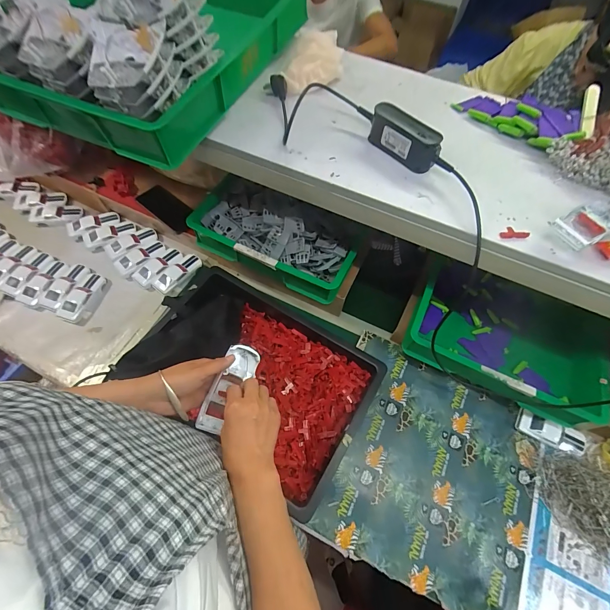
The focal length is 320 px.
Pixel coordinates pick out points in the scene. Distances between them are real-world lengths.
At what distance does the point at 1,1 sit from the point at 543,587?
1.266m

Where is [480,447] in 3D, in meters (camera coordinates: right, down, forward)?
(0.364, 0.296, 0.662)

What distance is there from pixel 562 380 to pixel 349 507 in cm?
49.0

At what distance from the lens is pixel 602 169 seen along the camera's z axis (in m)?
0.483

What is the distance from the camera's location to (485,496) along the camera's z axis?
0.621 m

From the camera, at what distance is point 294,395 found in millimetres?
669

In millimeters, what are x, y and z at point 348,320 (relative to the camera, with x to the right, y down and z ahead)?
(110, 40, 808)

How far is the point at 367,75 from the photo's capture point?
630 millimetres

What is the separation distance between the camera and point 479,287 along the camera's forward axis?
733mm

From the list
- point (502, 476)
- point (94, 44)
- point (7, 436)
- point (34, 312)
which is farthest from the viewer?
point (34, 312)

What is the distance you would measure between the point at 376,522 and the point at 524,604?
27.3 centimetres

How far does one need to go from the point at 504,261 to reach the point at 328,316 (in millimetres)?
419

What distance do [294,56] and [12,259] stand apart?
84.3cm

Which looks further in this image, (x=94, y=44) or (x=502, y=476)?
(x=502, y=476)

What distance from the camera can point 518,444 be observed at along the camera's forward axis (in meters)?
0.669

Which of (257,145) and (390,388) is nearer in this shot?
(257,145)

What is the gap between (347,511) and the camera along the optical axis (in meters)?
0.600

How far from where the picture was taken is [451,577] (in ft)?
1.838

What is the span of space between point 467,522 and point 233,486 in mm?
493

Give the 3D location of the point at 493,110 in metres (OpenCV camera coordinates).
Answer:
(0.342, -0.352, 0.577)

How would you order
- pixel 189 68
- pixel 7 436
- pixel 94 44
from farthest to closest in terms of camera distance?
pixel 189 68 > pixel 94 44 > pixel 7 436

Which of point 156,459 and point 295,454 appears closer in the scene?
point 156,459

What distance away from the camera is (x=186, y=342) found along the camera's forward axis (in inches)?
25.58
